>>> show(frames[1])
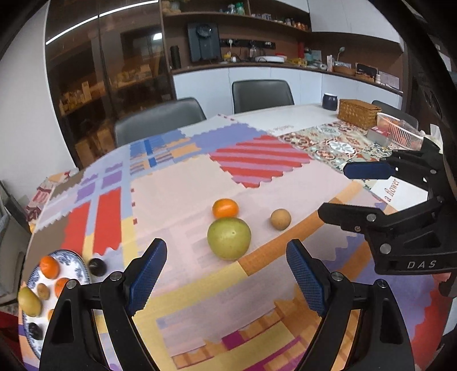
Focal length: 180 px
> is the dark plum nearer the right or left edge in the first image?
left
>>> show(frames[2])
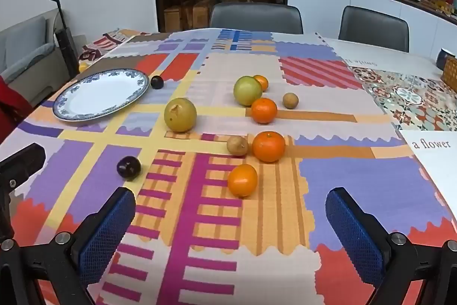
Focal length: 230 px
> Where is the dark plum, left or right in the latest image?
left
